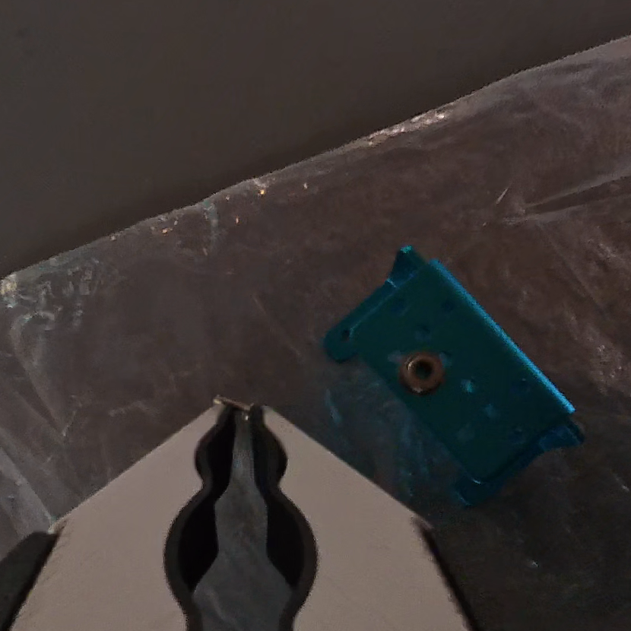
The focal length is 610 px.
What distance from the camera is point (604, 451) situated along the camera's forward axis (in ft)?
0.532

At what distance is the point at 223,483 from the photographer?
0.397 ft

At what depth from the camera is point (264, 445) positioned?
4.80 inches

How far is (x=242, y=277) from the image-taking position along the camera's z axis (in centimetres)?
16.7

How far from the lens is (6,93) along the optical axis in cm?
17.8

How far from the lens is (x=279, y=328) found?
0.163 meters

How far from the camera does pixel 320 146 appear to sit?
18.5 cm

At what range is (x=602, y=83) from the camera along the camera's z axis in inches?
7.99

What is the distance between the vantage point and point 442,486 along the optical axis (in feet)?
0.501
